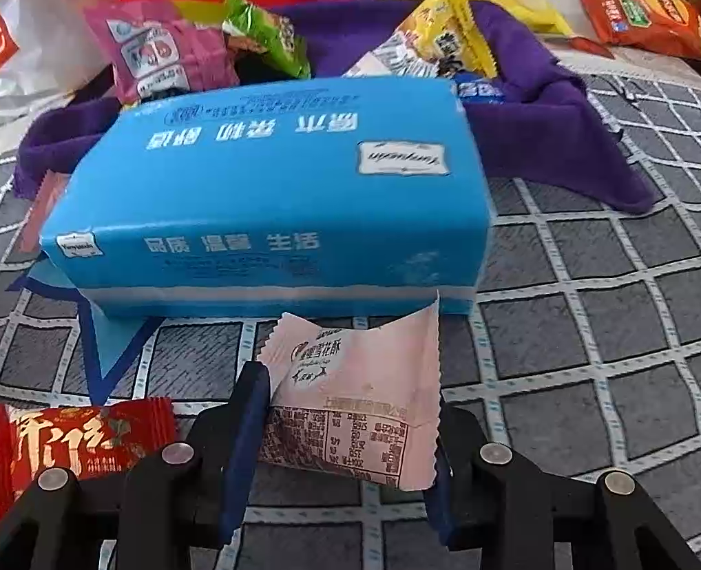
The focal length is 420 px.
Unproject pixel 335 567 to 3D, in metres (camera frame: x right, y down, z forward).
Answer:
(-0.003, 0.080, 0.100)

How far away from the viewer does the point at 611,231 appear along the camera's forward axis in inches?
6.77

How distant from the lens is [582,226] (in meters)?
0.17

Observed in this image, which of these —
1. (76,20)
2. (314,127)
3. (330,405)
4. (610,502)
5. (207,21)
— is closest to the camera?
(610,502)

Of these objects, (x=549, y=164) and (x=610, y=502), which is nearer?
(x=610, y=502)

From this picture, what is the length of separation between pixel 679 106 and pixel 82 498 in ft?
1.31

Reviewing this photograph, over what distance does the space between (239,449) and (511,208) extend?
15.8 cm

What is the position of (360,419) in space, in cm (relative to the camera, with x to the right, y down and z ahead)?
(0.2, 3.1, 9.4)

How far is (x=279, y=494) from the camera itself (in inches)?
4.71

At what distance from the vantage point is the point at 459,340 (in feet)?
0.49

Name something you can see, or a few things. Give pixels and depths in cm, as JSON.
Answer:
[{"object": "purple cloth", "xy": [549, 121], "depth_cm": 17.4}, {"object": "blue tissue pack", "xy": [274, 204], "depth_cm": 11.7}, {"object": "pink snack packet", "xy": [357, 403], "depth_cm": 9.6}]

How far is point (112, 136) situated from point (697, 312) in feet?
0.86

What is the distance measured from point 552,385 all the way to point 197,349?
131 millimetres

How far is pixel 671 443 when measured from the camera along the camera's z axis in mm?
112

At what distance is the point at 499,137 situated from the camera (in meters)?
0.18

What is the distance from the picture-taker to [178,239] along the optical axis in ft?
0.40

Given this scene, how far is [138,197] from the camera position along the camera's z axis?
12.5 centimetres

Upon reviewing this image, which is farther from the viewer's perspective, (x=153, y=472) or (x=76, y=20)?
(x=76, y=20)
